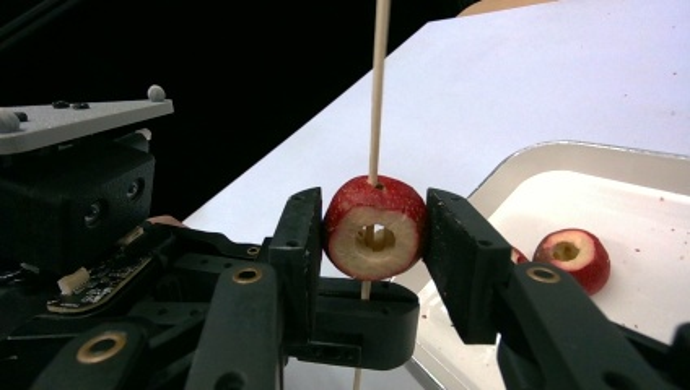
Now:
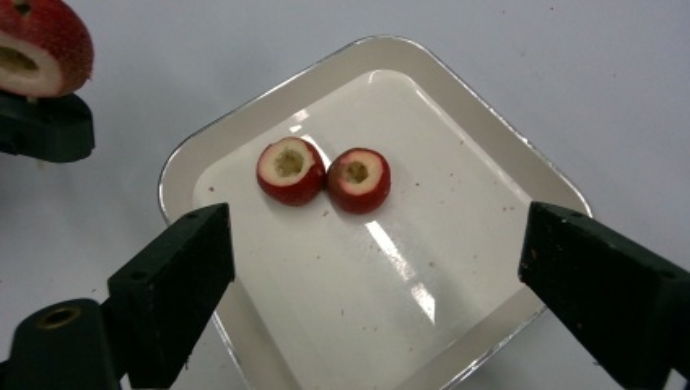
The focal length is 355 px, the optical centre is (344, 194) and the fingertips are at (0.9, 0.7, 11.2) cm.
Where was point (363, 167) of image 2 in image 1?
[570, 246]
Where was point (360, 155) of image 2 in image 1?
[560, 236]
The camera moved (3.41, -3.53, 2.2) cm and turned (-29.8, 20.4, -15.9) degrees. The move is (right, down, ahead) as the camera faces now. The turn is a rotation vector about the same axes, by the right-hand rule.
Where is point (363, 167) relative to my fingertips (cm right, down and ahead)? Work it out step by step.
Match in image 1: (570, 246)
Lens distortion: small
Without the rotation = (570, 246) rotated by (29.8, -20.4, 15.9) degrees = (427, 100)
Disparity in y = 100 − 167 = -67 px
Pixels from centre = 100 − 194 = -94 px
Depth = (focal length × move down − pixels from centre × move ahead) / disparity = (355 × (-3.53) − (-94) × 2.2) / (-67) = (-1253.15 − (-206.8)) / (-67) = -1046.35 / (-67) = 15.6 cm
Right of the camera = (x − centre x) × depth / focal length = (363 − 344) × 15.6 / 355 = 0.8 cm
Down from the camera = (y − centre y) × depth / focal length = (167 − 194) × 15.6 / 355 = -1.2 cm
From the fingertips = (right, down, depth) − fingertips = (0.8, -1.2, 15.6) − (0.9, 0.7, 11.2) = (-0.1, -1.9, 4.4) cm
If I closed now, would that point be between the fingertips? no
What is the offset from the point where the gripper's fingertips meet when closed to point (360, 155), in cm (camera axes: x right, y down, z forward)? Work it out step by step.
Match in image 1: (560, 236)
Lens distortion: small
Without the rotation = (560, 236) rotated by (29.8, -20.4, 15.9) degrees = (424, 89)
Disparity in y = 89 − 155 = -66 px
Pixels from centre = 89 − 194 = -105 px
Depth = (focal length × move down − pixels from centre × move ahead) / disparity = (355 × (-3.53) − (-105) × 2.2) / (-66) = (-1253.15 − (-231)) / (-66) = -1022.15 / (-66) = 15.5 cm
Right of the camera = (x − centre x) × depth / focal length = (360 − 344) × 15.5 / 355 = 0.7 cm
Down from the camera = (y − centre y) × depth / focal length = (155 − 194) × 15.5 / 355 = -1.7 cm
From the fingertips = (right, down, depth) − fingertips = (0.7, -1.7, 15.5) − (0.9, 0.7, 11.2) = (-0.2, -2.4, 4.3) cm
If I closed now, would that point be between the fingertips? no
